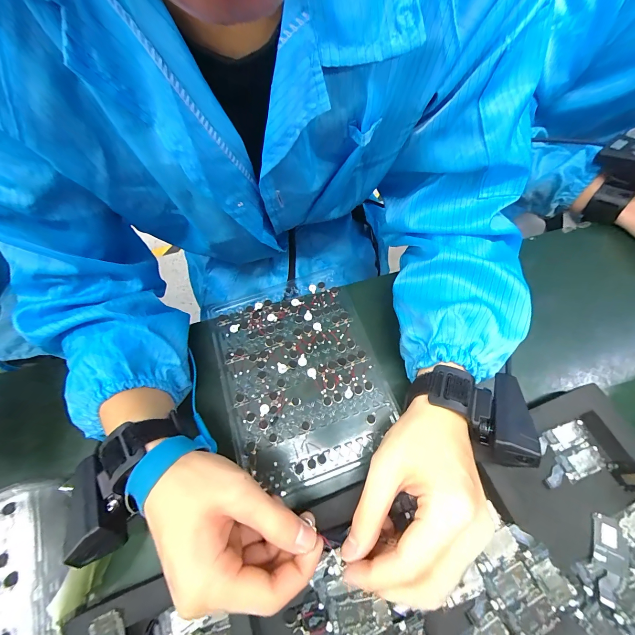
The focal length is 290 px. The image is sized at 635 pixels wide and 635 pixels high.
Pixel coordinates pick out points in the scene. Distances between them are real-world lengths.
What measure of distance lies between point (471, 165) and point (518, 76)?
6.5cm

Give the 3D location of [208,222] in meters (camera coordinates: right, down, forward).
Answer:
(-0.105, -0.091, 0.277)

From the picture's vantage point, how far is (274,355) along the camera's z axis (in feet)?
1.077

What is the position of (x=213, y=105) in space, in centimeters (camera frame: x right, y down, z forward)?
(-6.8, -13.8, 18.8)

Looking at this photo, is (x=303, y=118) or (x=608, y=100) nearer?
(x=303, y=118)

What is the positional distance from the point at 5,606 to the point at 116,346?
0.199 metres

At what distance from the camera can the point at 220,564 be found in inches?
6.45

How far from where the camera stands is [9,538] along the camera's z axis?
0.230m

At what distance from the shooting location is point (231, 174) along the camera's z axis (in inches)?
8.89

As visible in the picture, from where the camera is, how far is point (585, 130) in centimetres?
39.5

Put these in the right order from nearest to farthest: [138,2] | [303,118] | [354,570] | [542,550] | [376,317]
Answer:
[138,2] → [354,570] → [303,118] → [542,550] → [376,317]

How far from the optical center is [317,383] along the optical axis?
0.312 meters

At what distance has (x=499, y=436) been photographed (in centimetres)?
21.7

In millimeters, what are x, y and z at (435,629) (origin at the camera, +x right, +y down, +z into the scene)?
(90, 238, 219)

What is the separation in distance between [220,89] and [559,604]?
44.4 centimetres

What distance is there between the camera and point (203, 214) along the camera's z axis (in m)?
0.263

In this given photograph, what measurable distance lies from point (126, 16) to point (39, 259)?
0.700 ft

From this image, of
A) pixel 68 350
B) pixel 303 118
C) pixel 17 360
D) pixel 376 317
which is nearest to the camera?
pixel 303 118

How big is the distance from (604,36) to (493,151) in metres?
0.227

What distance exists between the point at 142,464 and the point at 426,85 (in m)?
0.343

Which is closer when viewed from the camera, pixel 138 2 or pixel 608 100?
pixel 138 2

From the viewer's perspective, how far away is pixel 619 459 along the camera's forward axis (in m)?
0.251

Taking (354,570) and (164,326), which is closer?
(354,570)
